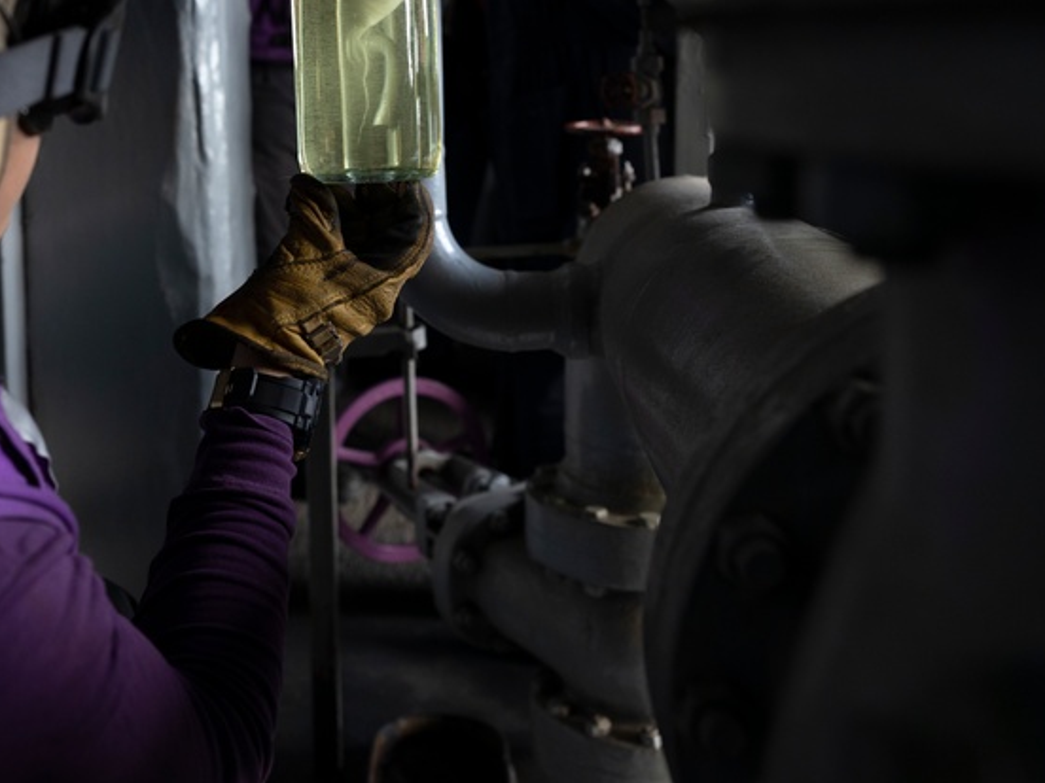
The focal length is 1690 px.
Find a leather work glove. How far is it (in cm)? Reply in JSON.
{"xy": [320, 277], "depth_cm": 99.1}
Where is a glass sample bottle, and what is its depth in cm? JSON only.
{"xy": [364, 44], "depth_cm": 127.2}
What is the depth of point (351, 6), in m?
1.27
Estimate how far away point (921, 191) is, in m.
0.46
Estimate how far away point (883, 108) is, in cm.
45.9
